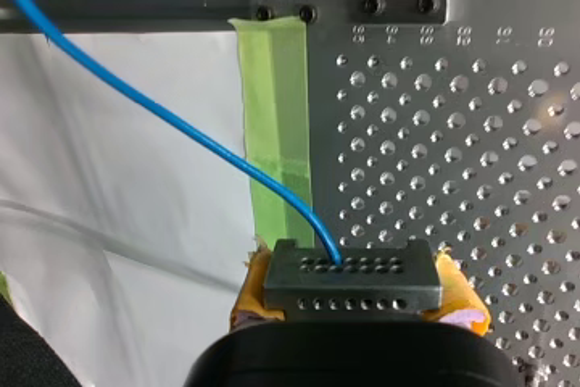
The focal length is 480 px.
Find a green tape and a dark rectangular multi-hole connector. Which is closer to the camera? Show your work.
Green tape: at (271, 39), depth ≈ 30.2 cm
Dark rectangular multi-hole connector: at (382, 286), depth ≈ 11.2 cm
Comparison: 11.2 < 30.2
Closer to the camera: dark rectangular multi-hole connector
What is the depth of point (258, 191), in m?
0.35
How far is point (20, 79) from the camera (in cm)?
43.0
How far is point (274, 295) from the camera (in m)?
0.11
